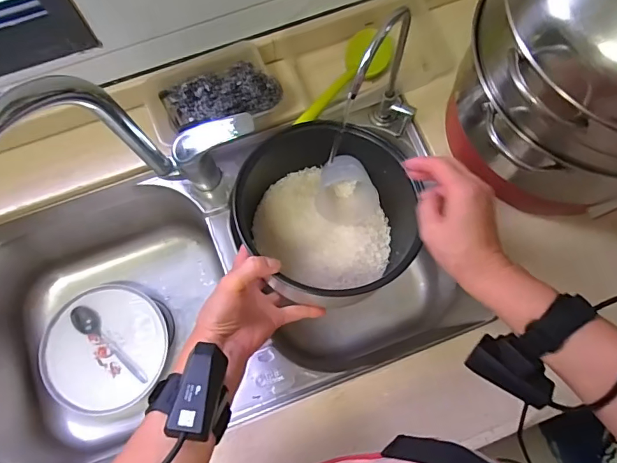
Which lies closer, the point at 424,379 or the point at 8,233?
the point at 424,379

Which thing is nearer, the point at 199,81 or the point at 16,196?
the point at 199,81

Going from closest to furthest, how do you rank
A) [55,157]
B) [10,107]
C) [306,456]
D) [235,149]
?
[10,107] → [306,456] → [235,149] → [55,157]

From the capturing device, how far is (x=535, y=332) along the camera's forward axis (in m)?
0.371

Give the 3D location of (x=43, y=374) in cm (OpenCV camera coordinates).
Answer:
(-42.6, 22.9, 73.5)

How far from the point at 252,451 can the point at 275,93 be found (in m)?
0.438

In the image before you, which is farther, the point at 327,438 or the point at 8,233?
the point at 8,233

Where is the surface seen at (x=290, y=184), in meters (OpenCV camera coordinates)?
(-0.023, -0.061, 0.592)

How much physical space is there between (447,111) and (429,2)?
164 mm

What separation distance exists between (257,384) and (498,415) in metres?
0.300

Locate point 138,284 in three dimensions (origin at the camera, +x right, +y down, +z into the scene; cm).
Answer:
(-29.6, 9.2, 79.8)

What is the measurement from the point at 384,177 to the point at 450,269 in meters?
0.188

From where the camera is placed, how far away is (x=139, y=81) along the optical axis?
1.997ft

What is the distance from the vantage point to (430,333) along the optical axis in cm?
63.8

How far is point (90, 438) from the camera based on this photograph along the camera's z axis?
703 millimetres

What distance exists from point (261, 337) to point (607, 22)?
41.0cm

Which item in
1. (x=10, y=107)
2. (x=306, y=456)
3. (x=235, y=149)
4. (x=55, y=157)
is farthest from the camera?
(x=55, y=157)

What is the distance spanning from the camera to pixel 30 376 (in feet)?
2.389

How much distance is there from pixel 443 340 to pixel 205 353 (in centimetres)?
33.7

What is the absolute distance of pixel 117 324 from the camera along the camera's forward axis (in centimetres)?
77.6

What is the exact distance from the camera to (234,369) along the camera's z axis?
425 mm

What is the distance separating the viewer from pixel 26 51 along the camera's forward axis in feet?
1.736

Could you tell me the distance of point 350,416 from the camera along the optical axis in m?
0.556
